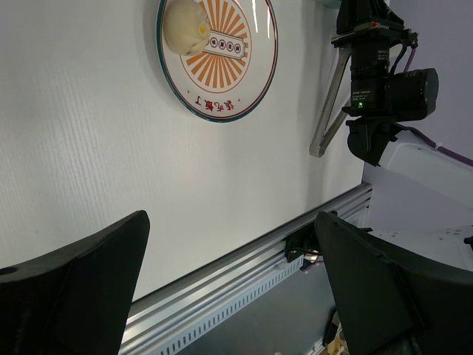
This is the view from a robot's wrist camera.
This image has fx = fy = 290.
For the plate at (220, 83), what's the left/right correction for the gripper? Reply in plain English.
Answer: Looks like 2.4 cm left.
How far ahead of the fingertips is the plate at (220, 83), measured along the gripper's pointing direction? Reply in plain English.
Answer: 28.8 cm or so.
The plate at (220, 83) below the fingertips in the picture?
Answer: No.
